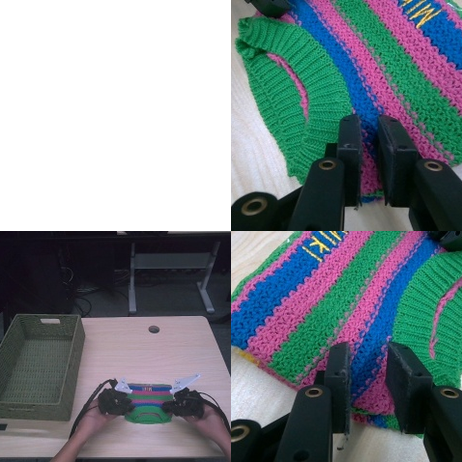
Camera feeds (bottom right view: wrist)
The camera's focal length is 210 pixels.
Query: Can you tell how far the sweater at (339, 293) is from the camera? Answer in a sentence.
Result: The camera is separated from the sweater at (339, 293) by 106 mm.
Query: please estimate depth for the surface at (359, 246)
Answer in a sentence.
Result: The surface at (359, 246) appears at a camera distance of 121 mm.
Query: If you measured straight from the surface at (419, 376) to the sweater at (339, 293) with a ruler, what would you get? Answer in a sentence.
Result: distance from the surface at (419, 376) to the sweater at (339, 293) is roughly 59 mm
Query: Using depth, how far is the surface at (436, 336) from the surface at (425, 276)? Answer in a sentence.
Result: A straight line from the surface at (436, 336) to the surface at (425, 276) would be 38 mm long.
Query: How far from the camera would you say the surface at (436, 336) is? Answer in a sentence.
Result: From the look of it, the surface at (436, 336) is 111 mm from the camera.
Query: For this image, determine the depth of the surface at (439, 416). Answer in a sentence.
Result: Along the camera's viewing axis, the surface at (439, 416) is 62 mm out.
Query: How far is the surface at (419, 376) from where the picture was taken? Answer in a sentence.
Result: The photo places the surface at (419, 376) at a depth of 70 mm.
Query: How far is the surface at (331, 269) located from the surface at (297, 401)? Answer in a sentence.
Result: The distance separating the surface at (331, 269) and the surface at (297, 401) is roughly 74 mm.
